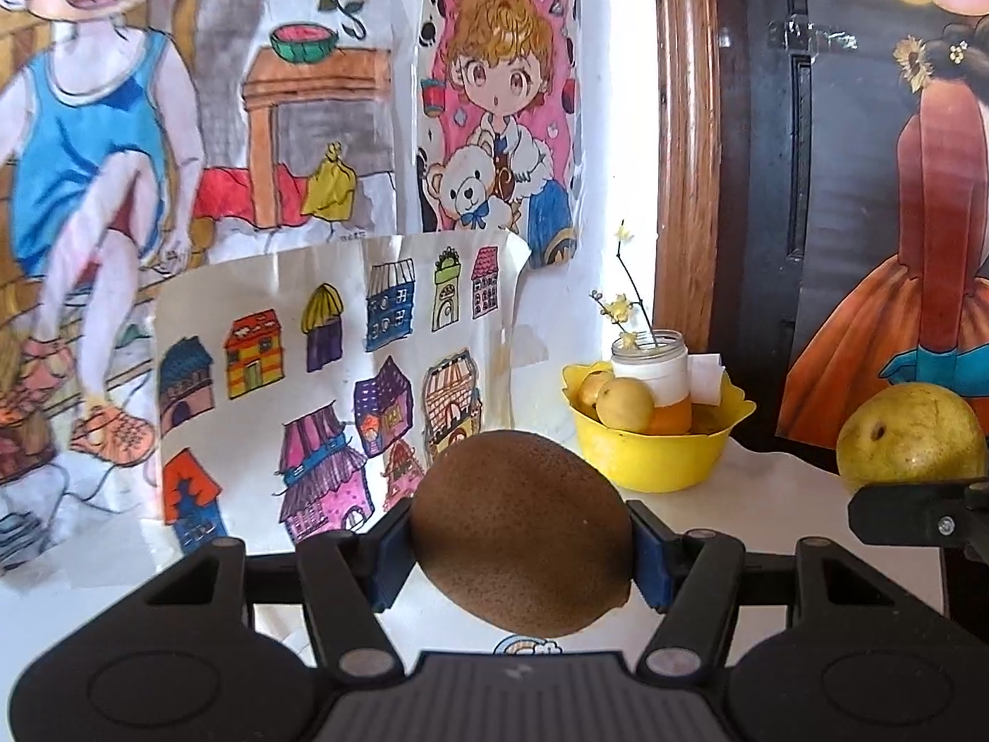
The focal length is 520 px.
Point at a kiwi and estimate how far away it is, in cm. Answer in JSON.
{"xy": [520, 533], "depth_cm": 11.4}
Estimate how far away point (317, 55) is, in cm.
26.5
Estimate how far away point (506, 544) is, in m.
0.114
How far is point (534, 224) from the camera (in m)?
0.511
